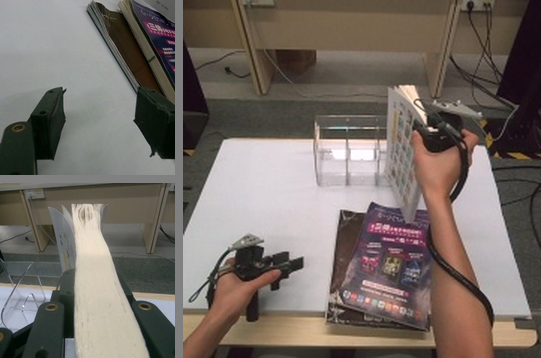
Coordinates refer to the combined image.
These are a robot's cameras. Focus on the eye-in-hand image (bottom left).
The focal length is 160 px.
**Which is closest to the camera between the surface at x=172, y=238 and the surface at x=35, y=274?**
The surface at x=35, y=274

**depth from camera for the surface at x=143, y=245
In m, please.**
Around 1.76 m

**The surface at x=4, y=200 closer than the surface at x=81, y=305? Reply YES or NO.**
NO

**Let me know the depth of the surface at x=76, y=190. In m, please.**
Around 1.31 m

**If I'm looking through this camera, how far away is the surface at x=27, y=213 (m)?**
Around 1.50 m

